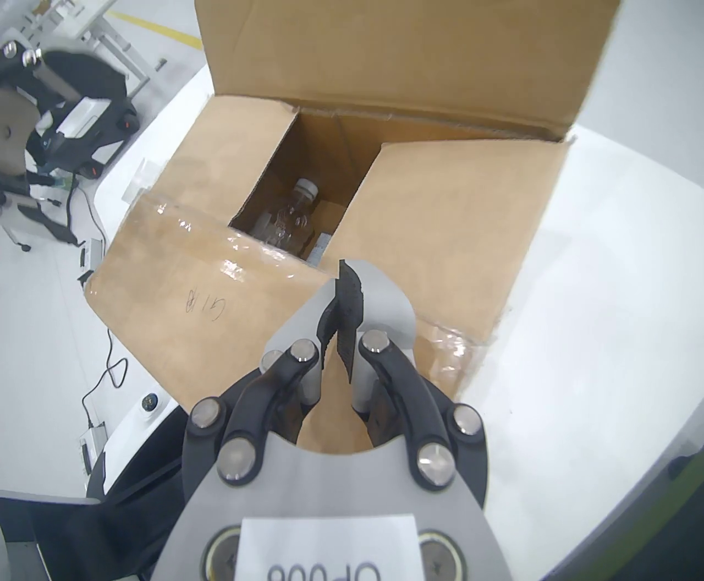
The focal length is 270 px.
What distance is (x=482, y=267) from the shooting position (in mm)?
132

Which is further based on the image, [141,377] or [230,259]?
[141,377]

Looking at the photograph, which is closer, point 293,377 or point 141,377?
point 293,377

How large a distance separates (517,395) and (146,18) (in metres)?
4.342

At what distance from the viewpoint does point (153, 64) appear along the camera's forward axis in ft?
6.821

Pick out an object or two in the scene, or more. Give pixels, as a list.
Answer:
- clear bottle [294, 212]

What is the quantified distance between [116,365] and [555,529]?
1.676 metres

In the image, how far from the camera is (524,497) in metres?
0.212

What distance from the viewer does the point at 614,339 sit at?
0.720 ft

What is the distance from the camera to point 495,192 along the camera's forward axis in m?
0.142

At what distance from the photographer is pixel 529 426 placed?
226 millimetres

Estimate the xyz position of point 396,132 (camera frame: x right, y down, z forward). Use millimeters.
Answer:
(43, -111, 191)

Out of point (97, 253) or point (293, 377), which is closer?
point (293, 377)

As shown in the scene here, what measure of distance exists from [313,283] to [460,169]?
11.3cm

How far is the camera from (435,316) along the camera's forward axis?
13.4cm

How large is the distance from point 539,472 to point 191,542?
0.948 feet

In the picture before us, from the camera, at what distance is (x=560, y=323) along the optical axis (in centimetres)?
23.9

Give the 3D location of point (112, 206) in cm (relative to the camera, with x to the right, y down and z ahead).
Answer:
(-50.6, -17.3, 57.4)
